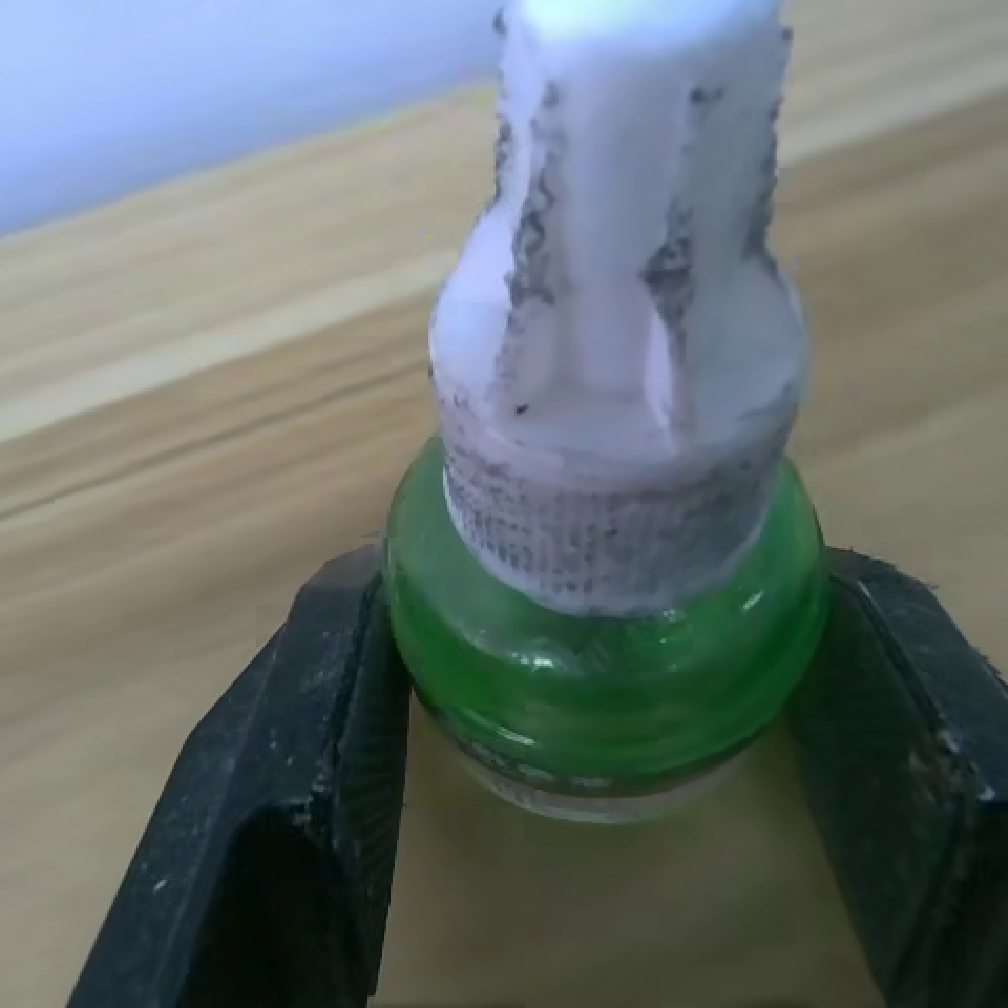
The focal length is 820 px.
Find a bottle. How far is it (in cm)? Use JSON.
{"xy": [605, 578], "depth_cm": 5.8}
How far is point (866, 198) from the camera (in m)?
0.151
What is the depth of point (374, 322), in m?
0.149
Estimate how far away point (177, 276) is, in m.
0.168
